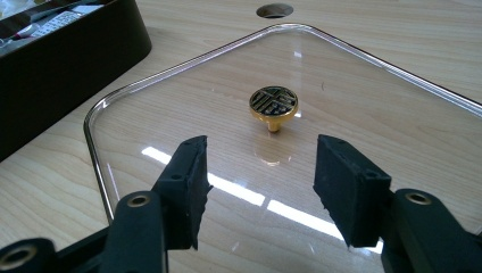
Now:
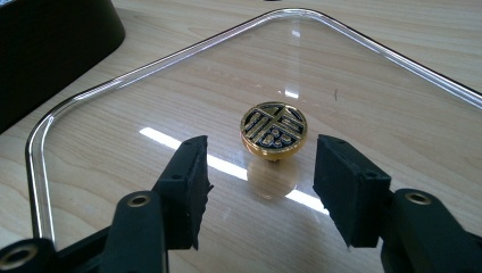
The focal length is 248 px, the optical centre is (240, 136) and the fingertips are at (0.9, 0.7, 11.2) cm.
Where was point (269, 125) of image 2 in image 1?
[269, 100]
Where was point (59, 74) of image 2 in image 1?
[103, 75]
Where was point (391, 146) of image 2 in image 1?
[364, 120]
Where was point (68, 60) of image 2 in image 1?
[110, 64]
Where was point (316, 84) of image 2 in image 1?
[307, 79]
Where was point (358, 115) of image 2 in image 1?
[339, 100]
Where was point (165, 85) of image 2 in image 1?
[187, 83]
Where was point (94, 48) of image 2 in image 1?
[129, 55]
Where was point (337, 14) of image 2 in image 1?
[325, 27]
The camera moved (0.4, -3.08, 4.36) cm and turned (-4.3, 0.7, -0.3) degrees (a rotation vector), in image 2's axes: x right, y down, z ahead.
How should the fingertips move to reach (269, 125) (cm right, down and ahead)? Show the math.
In image 1: (269, 100)
Lens distortion: small
Corrected for the turn = (269, 100) rotated by (4.3, -0.7, 0.3) degrees = (267, 81)
Parallax in y = 81 - 125 = -44 px
Pixels from centre = 81 - 136 = -55 px
Depth = (focal length * move down - pixels from centre * move ahead) / parallax = (248 * (-3.08) - (-55) * 4.36) / (-44) = (-763.84 - (-239.8)) / (-44) = -524.04 / (-44) = 11.9 cm
Right of the camera = (x - centre x) * depth / focal length = (269 - 240) * 11.9 / 248 = 1.4 cm
Down from the camera = (y - centre y) * depth / focal length = (125 - 136) * 11.9 / 248 = -0.5 cm
Offset = (right, down, depth) - fingertips = (1.4, -0.5, 11.9) - (0.9, 0.7, 11.2) = (0.5, -1.2, 0.7) cm
Is that point where the fingertips would close? maybe
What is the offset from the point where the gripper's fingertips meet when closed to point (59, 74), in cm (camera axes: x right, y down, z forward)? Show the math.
In image 1: (103, 75)
Lens distortion: small
Corrected for the turn = (103, 75) rotated by (4.3, -0.7, 0.3) degrees = (96, 54)
Parallax in x = 96 - 59 = 37 px
Pixels from centre = 96 - 240 = -144 px
Depth = (focal length * move right - pixels from centre * move ahead) / parallax = (248 * 0.4 - (-144) * 4.36) / 37 = (99.2 - (-627.84)) / 37 = 727.04 / 37 = 19.6 cm
Right of the camera: about -14.5 cm
Down from the camera: about -4.9 cm
Offset = (right, down, depth) - fingertips = (-14.5, -4.9, 19.6) - (0.9, 0.7, 11.2) = (-15.4, -5.6, 8.4) cm
Is that point where the fingertips would close? no
